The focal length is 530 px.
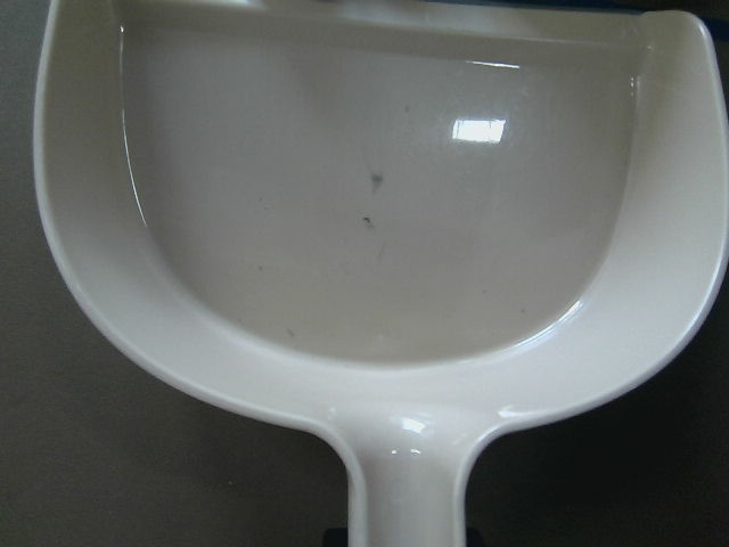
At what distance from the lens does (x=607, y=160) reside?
20.6 centimetres

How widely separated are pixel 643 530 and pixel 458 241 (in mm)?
130

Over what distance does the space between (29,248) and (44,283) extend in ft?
0.05

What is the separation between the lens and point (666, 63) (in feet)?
0.67

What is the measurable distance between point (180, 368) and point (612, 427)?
0.16 m

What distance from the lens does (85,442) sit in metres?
0.20

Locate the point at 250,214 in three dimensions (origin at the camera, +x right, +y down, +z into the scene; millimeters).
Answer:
(-43, -23, 198)

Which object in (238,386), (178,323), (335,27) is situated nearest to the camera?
(238,386)

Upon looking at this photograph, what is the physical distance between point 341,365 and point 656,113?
155 millimetres

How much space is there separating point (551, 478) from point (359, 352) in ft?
0.29

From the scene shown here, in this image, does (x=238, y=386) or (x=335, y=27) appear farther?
(x=335, y=27)

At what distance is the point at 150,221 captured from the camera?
0.20 metres

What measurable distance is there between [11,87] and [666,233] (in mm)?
258

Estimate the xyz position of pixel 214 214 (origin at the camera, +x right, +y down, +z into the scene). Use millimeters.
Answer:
(-56, -23, 197)

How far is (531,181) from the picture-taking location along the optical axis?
8.03 inches

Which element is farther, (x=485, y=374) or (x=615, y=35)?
(x=615, y=35)

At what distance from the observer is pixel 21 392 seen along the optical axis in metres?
0.20

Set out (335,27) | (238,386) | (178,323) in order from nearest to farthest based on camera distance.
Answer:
(238,386)
(178,323)
(335,27)

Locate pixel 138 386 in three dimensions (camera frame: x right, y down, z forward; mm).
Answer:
(-85, 41, 199)

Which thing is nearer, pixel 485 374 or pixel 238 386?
pixel 238 386

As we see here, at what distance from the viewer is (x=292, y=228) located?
0.650 feet

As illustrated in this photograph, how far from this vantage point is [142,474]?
195 mm

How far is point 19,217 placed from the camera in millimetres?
205
